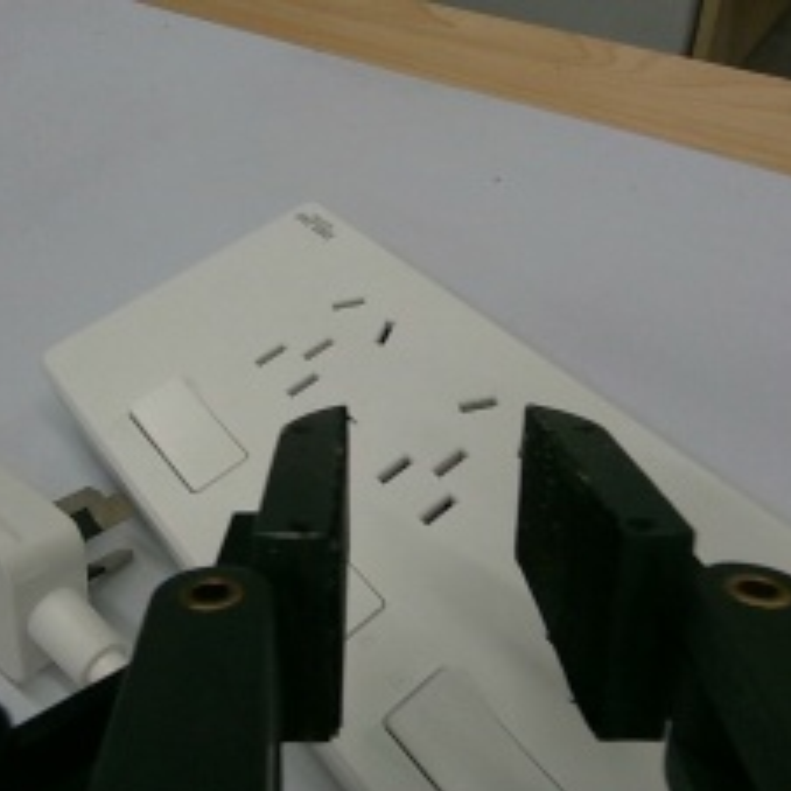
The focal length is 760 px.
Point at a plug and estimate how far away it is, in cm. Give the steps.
Position in the image: (1, 537)
Edges: (21, 484), (21, 677)
Span in the image = 677 - 484 = 193 px
Real span ≈ 3.7 cm
Distance = focal length * real span / span in the image = 760 * 3.7 / 193 = 14.6 cm
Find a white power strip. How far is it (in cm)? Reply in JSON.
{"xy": [302, 323], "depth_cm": 18.0}
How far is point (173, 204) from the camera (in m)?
0.261
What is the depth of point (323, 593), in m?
0.073
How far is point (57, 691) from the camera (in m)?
0.154
